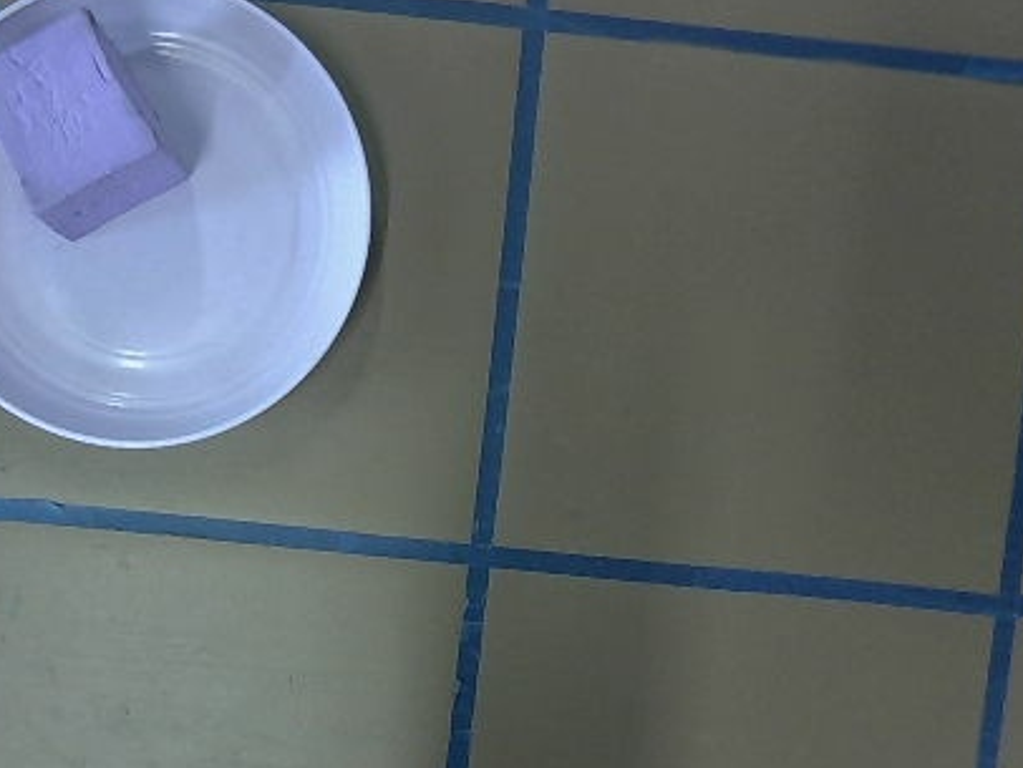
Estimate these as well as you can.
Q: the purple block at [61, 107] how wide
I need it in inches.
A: 2.2 inches
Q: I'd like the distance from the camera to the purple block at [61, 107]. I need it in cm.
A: 45.1 centimetres
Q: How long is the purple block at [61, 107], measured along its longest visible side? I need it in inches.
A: 3.1 inches
